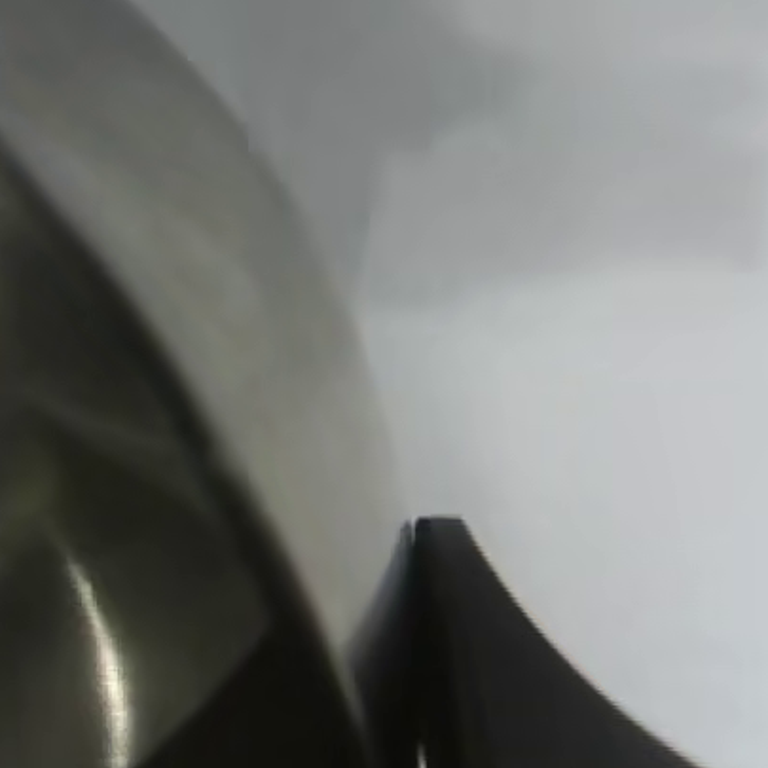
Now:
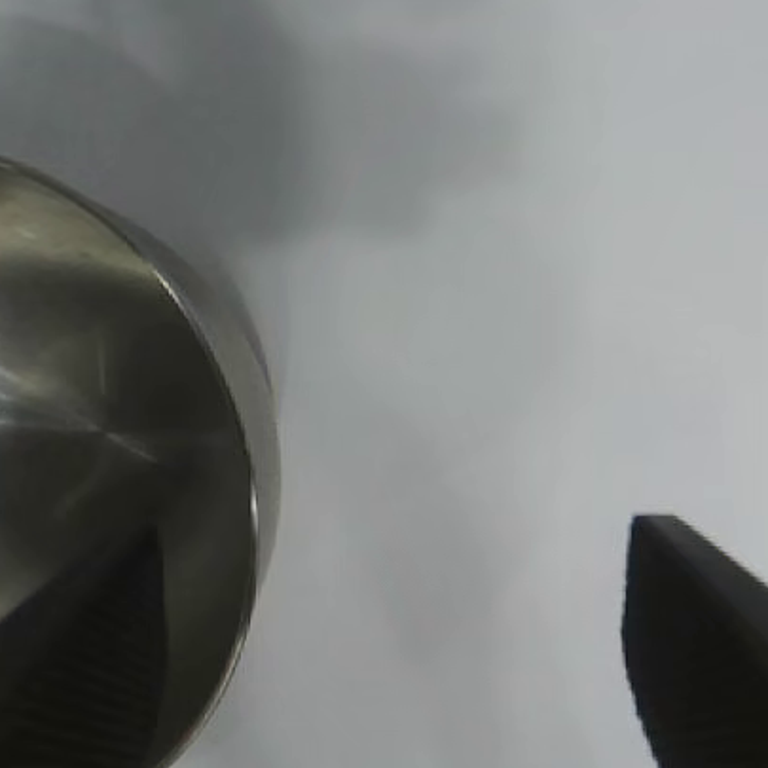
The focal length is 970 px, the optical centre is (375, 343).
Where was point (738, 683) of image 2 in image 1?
on the gripper
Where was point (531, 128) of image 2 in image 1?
out of view
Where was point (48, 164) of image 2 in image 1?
out of view
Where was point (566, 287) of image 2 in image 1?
[528, 136]
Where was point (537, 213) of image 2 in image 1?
[489, 19]
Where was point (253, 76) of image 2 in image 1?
out of view
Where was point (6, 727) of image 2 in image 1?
on the gripper
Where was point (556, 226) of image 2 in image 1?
[517, 40]
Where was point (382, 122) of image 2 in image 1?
out of view
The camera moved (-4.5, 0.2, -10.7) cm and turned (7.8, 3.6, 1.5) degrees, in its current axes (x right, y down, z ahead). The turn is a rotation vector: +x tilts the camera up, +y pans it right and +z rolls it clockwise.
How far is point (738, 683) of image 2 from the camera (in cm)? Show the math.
Same point in image 1: it moves with the camera, so can't triangulate
Estimated depth ≈ 8.8 cm
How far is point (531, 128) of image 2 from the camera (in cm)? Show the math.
Same point in image 1: out of view, so can't triangulate
Estimated depth ≈ 33.2 cm
